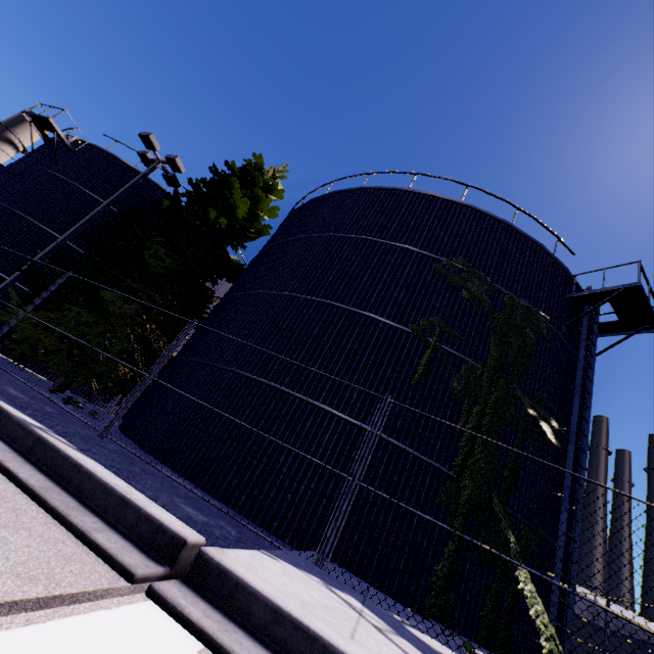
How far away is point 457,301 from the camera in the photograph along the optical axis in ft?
33.3

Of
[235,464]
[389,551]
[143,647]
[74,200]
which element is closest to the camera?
[143,647]

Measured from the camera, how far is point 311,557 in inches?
220

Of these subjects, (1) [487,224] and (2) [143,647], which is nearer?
(2) [143,647]

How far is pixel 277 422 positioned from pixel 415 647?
543 centimetres

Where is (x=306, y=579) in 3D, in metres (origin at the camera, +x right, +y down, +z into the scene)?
(-0.23, 2.78, 3.60)

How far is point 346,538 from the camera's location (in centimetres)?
695

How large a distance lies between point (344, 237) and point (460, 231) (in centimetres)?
408

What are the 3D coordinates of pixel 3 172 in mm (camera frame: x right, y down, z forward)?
(-18019, -8625, 18219)

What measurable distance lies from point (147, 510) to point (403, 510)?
620cm

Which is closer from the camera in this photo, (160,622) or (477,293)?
(160,622)

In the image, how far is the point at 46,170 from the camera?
18.8m

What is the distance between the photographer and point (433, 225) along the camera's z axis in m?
11.7

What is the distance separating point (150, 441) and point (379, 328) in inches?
283

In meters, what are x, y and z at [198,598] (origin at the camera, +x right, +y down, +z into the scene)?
(-0.88, 1.86, 2.24)

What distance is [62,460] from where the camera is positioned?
305 centimetres

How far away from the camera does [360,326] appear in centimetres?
958

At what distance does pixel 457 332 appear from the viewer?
964cm

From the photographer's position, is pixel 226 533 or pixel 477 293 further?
pixel 477 293

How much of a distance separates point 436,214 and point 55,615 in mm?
12955

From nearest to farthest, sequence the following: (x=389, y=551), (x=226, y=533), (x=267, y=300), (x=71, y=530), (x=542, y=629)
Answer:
(x=71, y=530) < (x=226, y=533) < (x=542, y=629) < (x=389, y=551) < (x=267, y=300)

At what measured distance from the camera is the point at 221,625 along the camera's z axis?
204 centimetres

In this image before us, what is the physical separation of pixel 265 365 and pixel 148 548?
6893mm
